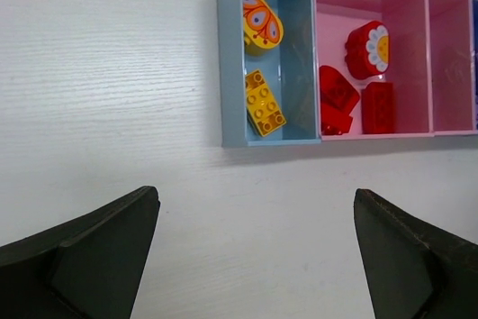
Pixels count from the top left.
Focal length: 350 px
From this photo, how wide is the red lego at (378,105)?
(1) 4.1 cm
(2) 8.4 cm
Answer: (1) 4.1 cm
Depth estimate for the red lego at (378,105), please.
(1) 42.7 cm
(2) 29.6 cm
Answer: (1) 42.7 cm
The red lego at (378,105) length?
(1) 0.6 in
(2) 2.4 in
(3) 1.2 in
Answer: (2) 2.4 in
